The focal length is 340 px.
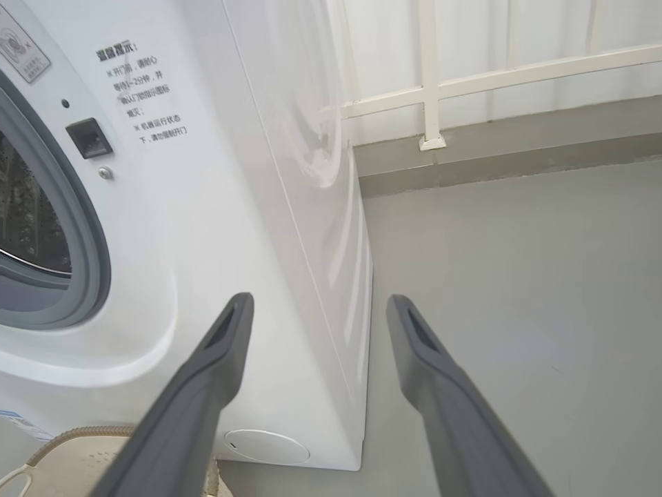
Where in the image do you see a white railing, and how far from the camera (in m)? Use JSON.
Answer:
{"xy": [428, 82], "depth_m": 0.774}

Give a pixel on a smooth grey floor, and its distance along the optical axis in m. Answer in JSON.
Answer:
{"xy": [559, 275], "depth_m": 0.567}

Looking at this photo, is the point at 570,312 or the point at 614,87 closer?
the point at 570,312

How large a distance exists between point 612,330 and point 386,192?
0.532 meters

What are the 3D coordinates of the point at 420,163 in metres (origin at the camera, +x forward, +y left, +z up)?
(0.828, -0.219, 0.203)

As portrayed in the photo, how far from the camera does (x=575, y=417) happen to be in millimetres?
399

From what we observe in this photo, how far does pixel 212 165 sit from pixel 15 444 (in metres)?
0.721

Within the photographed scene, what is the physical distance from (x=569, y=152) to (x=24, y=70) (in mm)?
928

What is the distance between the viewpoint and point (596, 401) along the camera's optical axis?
40.7cm

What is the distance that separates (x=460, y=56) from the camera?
0.761 meters

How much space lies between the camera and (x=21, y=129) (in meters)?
0.186

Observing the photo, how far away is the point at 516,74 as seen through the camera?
75.5 centimetres

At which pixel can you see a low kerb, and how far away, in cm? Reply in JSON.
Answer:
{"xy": [525, 148], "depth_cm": 78.7}

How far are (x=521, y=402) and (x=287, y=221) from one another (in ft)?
1.288

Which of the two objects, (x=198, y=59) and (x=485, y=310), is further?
(x=485, y=310)

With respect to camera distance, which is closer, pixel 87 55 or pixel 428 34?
pixel 87 55

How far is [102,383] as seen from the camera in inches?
13.35

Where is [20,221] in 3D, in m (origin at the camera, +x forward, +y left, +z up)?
(0.465, 0.463, 0.040)

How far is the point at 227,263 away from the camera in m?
0.204

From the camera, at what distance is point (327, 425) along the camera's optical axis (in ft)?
1.055
